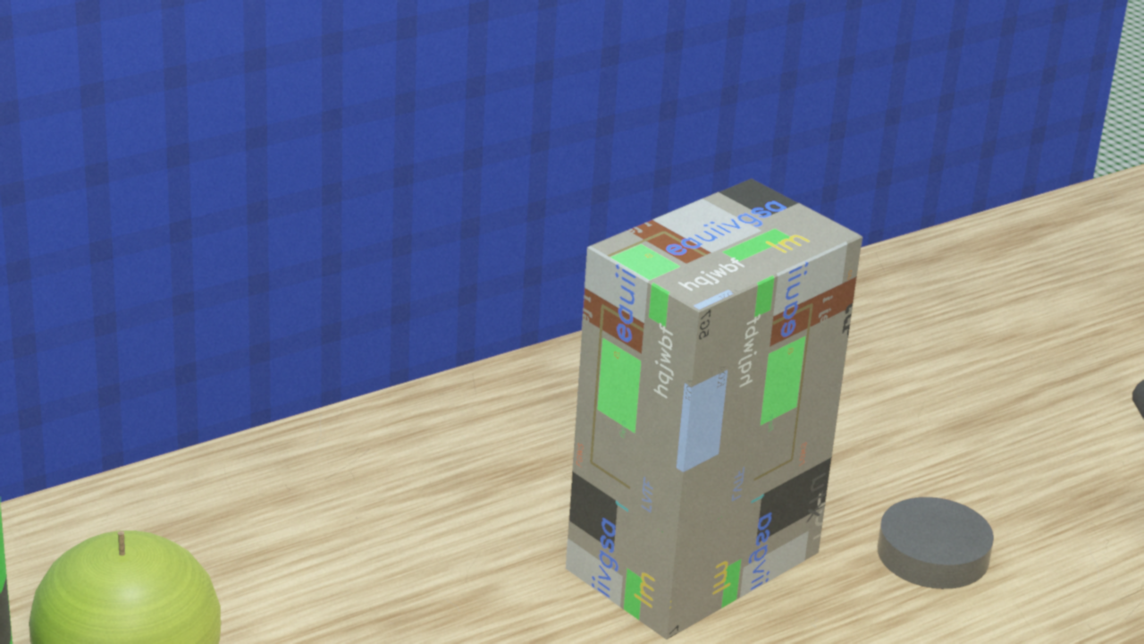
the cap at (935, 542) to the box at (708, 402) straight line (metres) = 0.16
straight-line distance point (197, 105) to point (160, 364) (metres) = 0.17
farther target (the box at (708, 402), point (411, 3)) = point (411, 3)
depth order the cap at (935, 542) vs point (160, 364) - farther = point (160, 364)
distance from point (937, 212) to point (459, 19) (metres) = 0.47
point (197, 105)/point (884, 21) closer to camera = point (197, 105)
